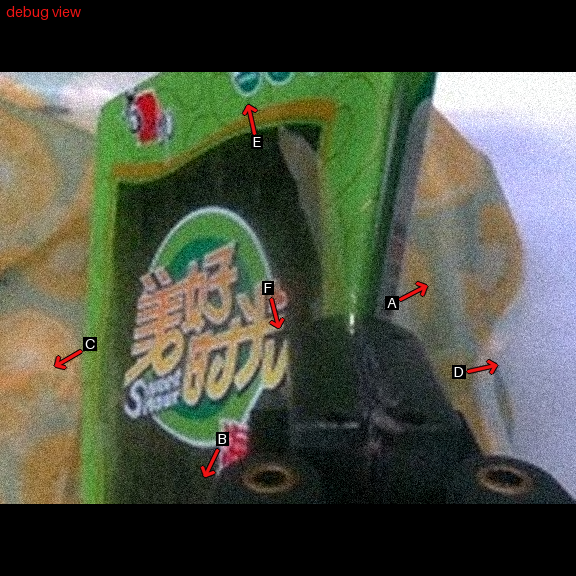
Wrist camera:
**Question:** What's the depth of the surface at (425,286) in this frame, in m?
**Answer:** 0.216 m

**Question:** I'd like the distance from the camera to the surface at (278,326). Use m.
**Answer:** 0.130 m

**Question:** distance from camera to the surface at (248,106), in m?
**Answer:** 0.143 m

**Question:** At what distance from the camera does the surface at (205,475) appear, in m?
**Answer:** 0.151 m

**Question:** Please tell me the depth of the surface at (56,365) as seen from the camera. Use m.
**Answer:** 0.287 m

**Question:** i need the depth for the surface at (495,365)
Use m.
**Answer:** 0.249 m

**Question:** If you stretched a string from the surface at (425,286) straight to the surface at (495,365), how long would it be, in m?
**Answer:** 0.056 m

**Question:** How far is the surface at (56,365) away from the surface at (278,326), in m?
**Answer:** 0.188 m

